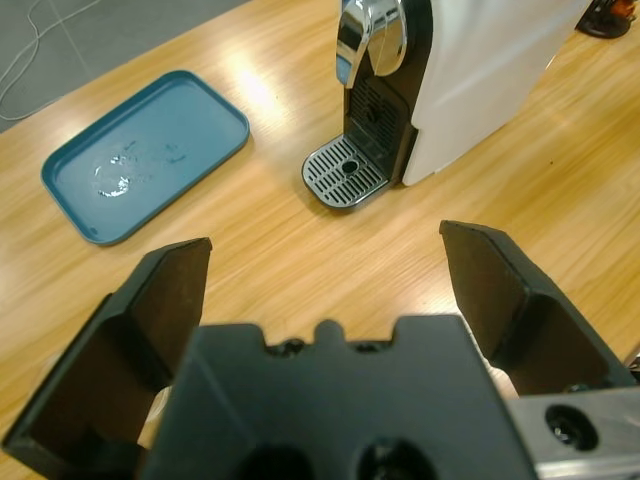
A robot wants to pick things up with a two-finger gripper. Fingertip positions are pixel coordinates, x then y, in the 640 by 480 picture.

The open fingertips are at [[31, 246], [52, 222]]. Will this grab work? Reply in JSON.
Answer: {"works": false, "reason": "misses"}

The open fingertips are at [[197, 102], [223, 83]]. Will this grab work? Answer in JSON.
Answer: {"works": true}

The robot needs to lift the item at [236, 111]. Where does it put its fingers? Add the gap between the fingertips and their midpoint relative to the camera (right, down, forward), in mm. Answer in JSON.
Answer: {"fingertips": [[177, 181], [192, 197]], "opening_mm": 31, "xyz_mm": [-171, -84, 358]}

